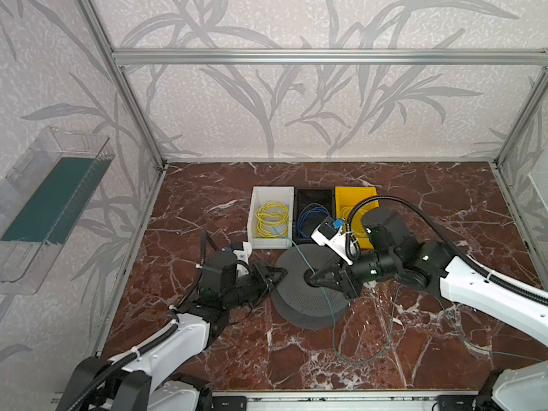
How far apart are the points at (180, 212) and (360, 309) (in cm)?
61.1
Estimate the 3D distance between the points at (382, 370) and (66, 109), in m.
0.942
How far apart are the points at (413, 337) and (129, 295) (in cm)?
73.0
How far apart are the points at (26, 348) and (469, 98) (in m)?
1.273
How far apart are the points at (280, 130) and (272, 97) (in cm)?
12.8
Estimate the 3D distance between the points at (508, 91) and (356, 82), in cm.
46.4
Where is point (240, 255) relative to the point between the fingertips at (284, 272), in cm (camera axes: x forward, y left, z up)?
-4.1, 9.8, 4.9
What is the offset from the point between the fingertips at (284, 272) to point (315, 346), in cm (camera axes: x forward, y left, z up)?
-1.5, -7.5, -17.1
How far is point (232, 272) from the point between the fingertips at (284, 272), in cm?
19.2
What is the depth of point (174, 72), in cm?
102.0
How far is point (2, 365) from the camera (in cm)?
65.7
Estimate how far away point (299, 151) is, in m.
1.261
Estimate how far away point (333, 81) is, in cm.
105.8
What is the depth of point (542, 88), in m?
1.025
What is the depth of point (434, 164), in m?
1.241
